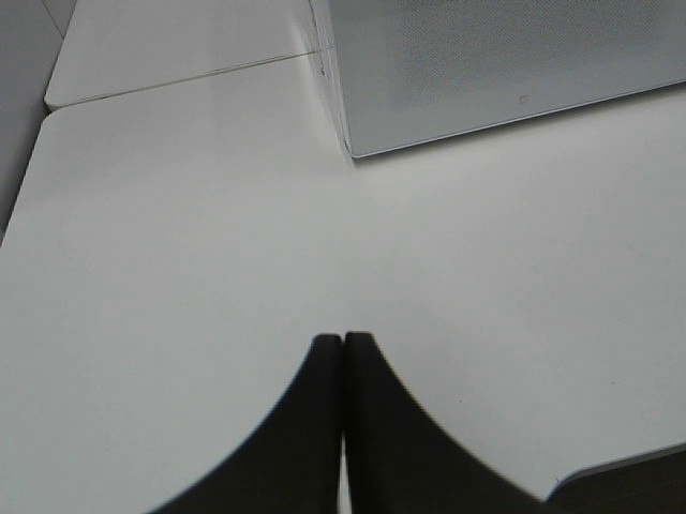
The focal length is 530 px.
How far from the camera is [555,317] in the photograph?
0.388 m

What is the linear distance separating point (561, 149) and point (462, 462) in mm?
487

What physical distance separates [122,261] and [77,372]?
0.360 feet

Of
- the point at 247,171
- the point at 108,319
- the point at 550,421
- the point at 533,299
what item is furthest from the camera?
the point at 247,171

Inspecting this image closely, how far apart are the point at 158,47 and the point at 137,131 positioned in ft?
0.638

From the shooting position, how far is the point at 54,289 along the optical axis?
47.6cm

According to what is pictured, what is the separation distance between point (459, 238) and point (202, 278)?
224mm

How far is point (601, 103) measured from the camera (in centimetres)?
53.9

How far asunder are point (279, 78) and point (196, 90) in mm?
105

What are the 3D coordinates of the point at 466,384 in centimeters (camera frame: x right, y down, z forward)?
(8.6, 10.4, 36.4)

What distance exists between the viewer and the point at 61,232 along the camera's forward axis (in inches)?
20.63

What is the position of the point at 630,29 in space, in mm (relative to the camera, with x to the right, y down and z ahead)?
(251, -177, 462)

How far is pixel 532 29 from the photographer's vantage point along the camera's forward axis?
445 millimetres

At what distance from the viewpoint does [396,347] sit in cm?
39.0

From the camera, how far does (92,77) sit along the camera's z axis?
0.722 m

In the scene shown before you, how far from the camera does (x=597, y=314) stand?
38.6cm

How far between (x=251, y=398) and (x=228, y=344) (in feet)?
0.169

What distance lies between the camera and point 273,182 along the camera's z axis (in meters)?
0.531

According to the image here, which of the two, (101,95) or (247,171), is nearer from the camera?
(247,171)

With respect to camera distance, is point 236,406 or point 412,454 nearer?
point 412,454

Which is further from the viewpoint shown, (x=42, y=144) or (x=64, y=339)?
(x=42, y=144)

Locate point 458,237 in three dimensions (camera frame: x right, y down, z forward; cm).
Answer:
(10.0, 0.3, 45.1)

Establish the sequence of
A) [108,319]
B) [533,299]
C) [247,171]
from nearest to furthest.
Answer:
1. [533,299]
2. [108,319]
3. [247,171]
